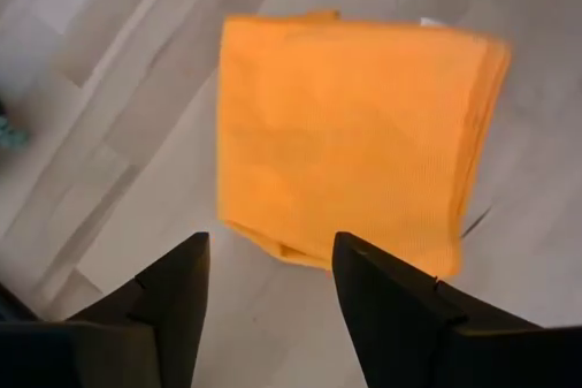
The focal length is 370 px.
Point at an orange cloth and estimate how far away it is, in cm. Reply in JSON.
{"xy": [357, 100], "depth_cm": 27.2}
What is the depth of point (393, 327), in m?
0.07
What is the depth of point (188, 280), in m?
0.08
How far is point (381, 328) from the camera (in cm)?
7.7
